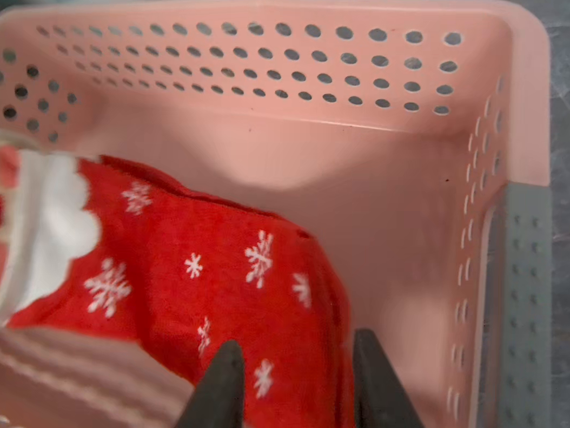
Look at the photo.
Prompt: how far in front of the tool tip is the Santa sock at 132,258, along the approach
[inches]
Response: 3.6 inches

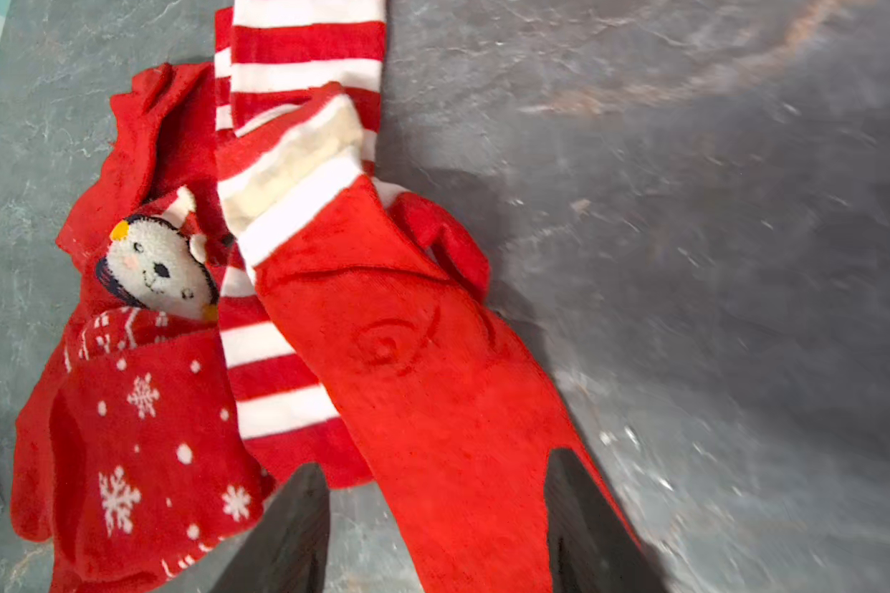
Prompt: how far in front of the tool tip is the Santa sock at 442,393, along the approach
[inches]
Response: 3.2 inches

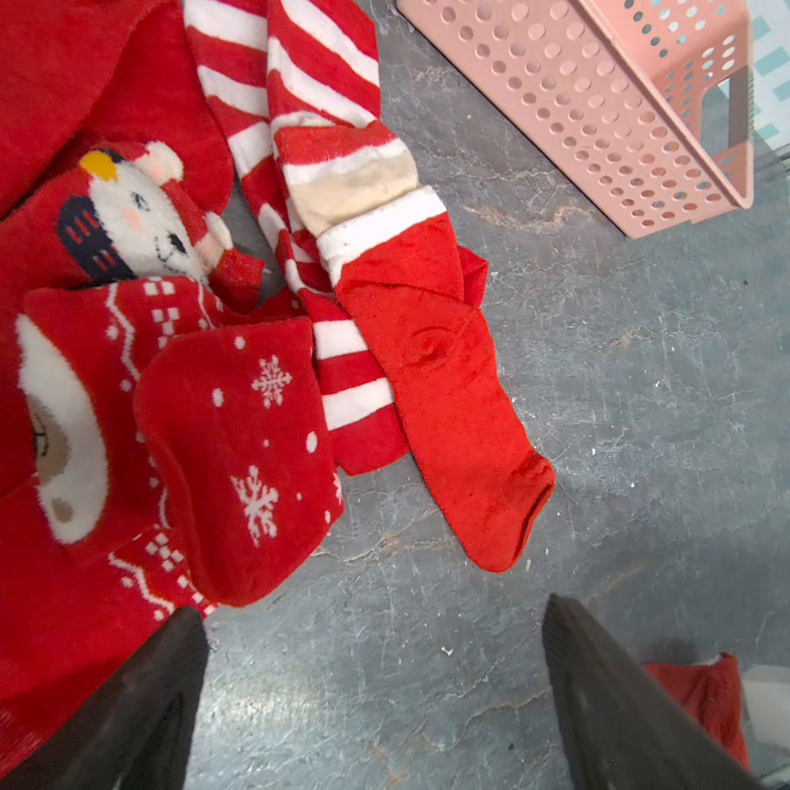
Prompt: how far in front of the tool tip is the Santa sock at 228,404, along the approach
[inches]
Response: 2.5 inches

